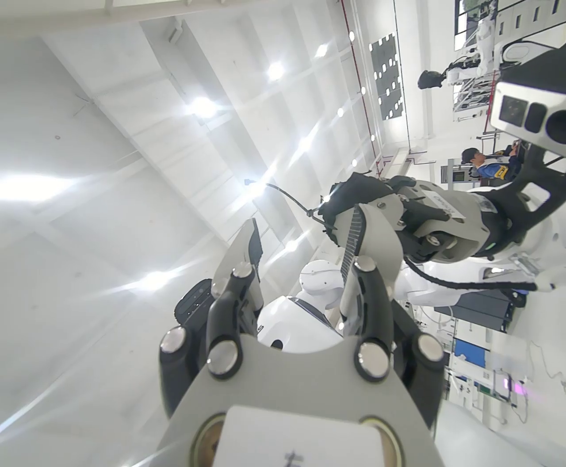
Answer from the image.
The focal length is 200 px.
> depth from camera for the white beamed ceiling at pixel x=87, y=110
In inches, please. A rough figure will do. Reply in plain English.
The white beamed ceiling at pixel x=87, y=110 appears at a camera distance of 129 inches.
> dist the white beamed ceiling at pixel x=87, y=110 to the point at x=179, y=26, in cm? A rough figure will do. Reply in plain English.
A string stretched from the white beamed ceiling at pixel x=87, y=110 to the point at x=179, y=26 would measure 243 centimetres.
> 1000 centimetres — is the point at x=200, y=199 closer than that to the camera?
yep
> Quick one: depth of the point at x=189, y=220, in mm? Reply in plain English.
Measured from the camera, the point at x=189, y=220 is 4244 millimetres away.
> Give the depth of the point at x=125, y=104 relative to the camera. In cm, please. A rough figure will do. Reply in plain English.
The camera is separated from the point at x=125, y=104 by 347 centimetres.
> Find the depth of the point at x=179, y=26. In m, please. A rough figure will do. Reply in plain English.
The point at x=179, y=26 lies at roughly 3.95 metres from the camera.
